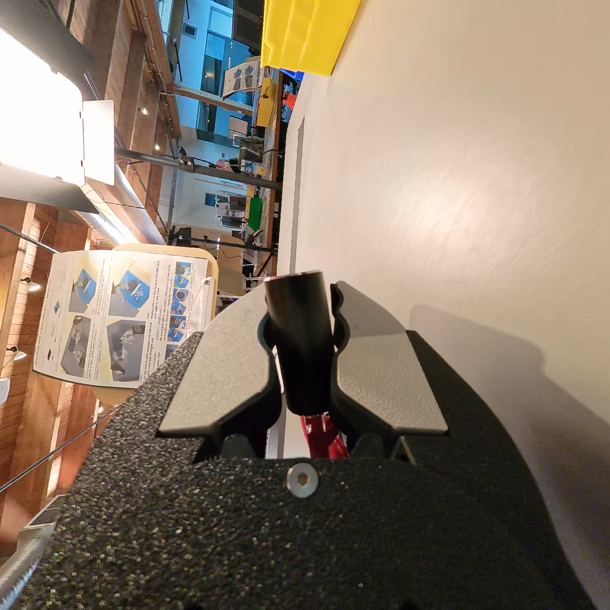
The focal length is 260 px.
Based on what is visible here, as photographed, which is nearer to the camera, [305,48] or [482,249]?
[482,249]

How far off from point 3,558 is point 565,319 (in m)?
5.941

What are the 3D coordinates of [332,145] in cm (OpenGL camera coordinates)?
(3.7, 22.1, -36.0)

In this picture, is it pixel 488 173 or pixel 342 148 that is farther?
pixel 342 148

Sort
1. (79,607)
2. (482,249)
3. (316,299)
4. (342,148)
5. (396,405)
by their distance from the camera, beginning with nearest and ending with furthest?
(79,607), (396,405), (316,299), (482,249), (342,148)

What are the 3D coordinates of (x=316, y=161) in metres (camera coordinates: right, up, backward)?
(0.018, 0.235, -0.424)

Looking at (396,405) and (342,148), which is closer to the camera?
(396,405)

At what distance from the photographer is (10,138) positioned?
445mm

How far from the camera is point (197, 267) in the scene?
1.818 ft

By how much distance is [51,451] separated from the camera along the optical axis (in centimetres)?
351.2

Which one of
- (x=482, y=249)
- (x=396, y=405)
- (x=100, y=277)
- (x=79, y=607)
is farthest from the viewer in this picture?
(x=100, y=277)

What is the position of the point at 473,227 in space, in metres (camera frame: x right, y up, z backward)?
(0.089, 0.041, -0.137)

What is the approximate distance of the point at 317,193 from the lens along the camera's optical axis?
40.2cm

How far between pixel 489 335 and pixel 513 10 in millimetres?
160

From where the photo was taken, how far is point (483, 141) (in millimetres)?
136

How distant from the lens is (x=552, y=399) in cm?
9.8

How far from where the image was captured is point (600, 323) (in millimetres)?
87

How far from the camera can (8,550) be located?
326.5 centimetres

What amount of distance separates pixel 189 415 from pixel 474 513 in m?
0.063

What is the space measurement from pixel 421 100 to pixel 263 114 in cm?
258.1

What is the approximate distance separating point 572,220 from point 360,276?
6.17 inches

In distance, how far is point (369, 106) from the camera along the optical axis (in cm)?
26.1
